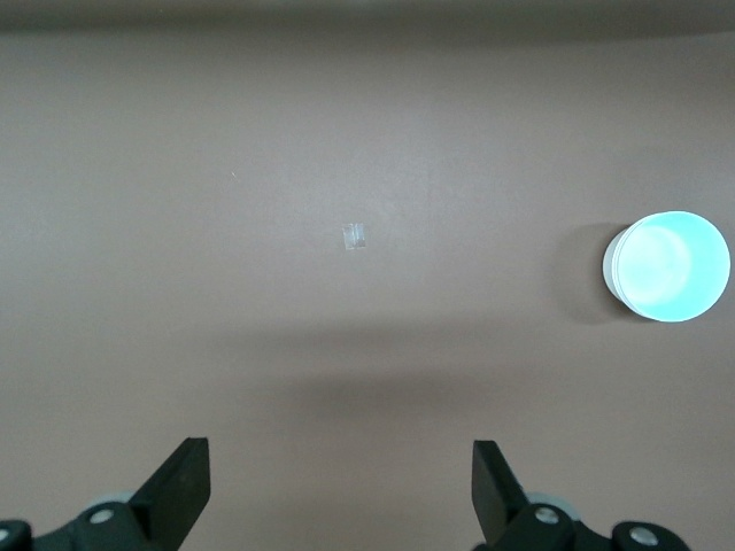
In camera coordinates, the small pale scrap at column 353, row 232 has a depth of 52.8 cm.
